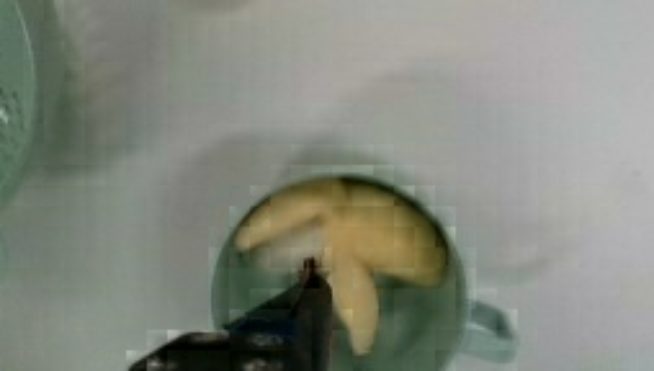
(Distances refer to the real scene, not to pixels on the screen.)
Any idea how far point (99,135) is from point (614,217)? 26.6 cm.
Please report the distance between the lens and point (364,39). 40.4 cm.
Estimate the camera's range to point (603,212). 40.4 cm.
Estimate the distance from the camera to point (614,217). 40.4 cm.
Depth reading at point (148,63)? 40.4 cm.
